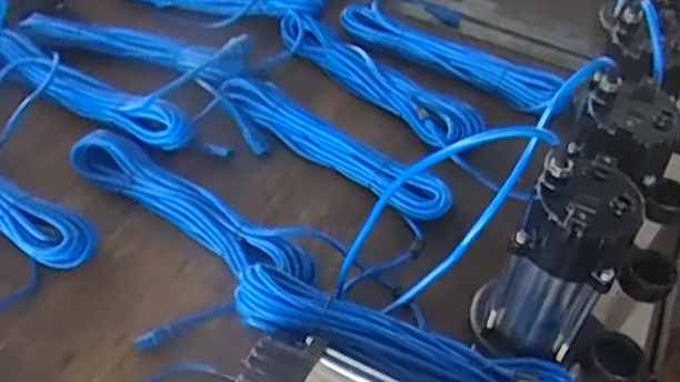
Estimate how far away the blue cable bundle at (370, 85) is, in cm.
93.9
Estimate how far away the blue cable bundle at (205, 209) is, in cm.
77.9
